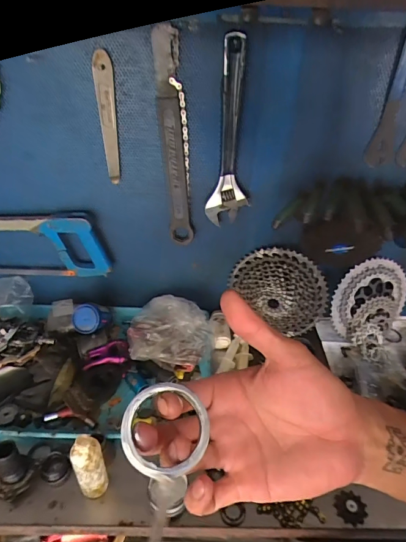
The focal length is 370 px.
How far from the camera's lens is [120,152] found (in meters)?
0.599

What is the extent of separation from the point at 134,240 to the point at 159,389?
0.508 meters

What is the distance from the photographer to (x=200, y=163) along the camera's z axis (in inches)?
23.99

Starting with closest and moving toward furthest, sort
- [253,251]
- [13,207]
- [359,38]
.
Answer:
1. [359,38]
2. [13,207]
3. [253,251]

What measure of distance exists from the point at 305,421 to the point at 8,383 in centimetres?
58.9

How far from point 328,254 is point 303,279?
0.068 metres

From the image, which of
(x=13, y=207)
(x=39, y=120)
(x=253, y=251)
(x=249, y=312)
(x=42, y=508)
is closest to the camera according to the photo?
(x=249, y=312)

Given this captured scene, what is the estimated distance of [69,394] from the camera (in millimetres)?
619

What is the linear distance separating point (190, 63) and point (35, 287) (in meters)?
0.532

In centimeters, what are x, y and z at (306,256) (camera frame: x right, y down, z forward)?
(19.5, -2.7, 69.8)

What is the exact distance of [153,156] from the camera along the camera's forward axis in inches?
23.52

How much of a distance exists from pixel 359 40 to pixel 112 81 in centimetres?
33.5

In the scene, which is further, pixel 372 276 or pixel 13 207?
pixel 372 276

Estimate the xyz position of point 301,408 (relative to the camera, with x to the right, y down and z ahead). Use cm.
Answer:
(6.8, 9.5, 25.5)

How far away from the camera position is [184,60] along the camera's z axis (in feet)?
1.704

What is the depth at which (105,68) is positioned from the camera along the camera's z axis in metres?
0.511

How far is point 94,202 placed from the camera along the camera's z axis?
65.0 centimetres

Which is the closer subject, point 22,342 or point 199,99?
point 199,99

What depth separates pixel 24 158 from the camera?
1.961 ft

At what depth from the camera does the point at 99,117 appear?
0.555 metres

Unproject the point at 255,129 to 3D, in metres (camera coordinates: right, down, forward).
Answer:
(0.090, -0.240, 0.628)
